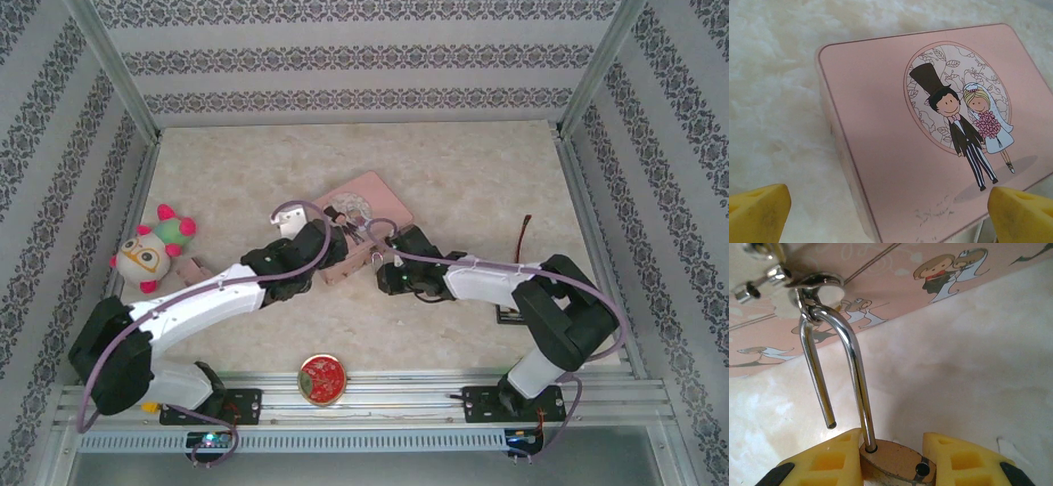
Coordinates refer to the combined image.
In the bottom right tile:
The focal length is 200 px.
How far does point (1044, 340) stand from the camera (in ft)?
0.282

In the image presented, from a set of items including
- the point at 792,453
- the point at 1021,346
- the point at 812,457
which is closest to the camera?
the point at 812,457

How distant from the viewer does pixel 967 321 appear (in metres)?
0.096

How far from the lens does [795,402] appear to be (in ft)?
0.422

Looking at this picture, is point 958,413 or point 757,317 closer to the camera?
point 757,317

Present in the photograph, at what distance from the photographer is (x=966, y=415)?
95 mm

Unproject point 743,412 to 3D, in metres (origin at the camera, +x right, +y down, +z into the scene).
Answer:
(-0.107, 0.033, 0.143)

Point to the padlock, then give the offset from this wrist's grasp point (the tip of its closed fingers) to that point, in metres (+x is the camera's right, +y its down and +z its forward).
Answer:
(893,461), offset (0.000, 0.001, -0.018)

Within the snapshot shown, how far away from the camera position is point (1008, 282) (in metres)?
0.091

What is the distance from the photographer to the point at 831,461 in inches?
2.82

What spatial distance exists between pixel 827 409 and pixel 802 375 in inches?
2.19

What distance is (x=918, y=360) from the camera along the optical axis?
0.104 m

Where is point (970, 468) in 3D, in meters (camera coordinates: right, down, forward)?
(0.028, 0.035, 0.069)

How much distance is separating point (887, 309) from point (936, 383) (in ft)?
0.144

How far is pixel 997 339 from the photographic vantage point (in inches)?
3.62

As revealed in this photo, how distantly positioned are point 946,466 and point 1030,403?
0.172ft

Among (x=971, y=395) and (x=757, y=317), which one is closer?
(x=757, y=317)

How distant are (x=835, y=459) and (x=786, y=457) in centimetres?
8.1
